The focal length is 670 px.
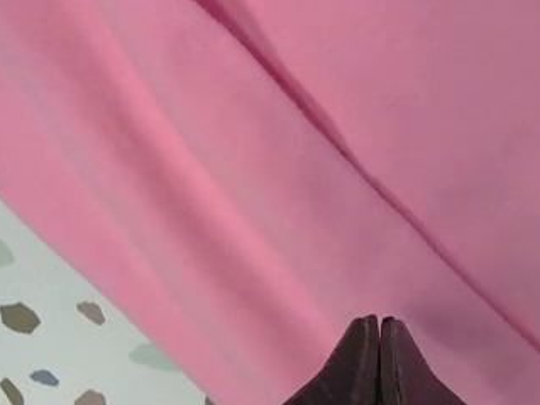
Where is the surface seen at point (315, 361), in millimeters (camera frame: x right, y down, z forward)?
(13, 46, 191)

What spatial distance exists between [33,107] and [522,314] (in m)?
0.146

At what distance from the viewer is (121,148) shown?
19.0 cm

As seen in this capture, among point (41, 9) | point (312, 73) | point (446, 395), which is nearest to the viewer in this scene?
point (446, 395)

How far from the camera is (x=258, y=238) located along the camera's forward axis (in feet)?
0.602

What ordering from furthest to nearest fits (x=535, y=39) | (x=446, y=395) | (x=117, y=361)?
(x=117, y=361) > (x=535, y=39) > (x=446, y=395)

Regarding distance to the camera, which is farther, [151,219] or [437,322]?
[151,219]

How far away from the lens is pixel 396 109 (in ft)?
0.526

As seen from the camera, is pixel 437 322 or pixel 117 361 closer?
pixel 437 322

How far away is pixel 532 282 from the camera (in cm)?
16.1

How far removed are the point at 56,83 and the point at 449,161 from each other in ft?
0.353

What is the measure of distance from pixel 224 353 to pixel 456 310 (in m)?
0.071

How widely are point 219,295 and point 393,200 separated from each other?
0.190ft

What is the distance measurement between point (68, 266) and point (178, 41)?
0.297 ft

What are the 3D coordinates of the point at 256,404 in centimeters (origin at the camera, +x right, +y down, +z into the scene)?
(-0.4, 6.1, 20.1)

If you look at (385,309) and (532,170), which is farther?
(385,309)

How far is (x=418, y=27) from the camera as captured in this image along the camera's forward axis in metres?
0.152

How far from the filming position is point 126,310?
21.5cm

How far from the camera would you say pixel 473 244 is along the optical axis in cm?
16.4

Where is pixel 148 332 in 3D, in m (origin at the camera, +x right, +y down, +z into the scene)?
(-0.038, 0.041, 0.215)

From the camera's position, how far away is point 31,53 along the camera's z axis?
196 millimetres

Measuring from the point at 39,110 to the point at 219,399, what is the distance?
0.099m

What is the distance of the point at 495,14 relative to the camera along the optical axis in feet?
0.471
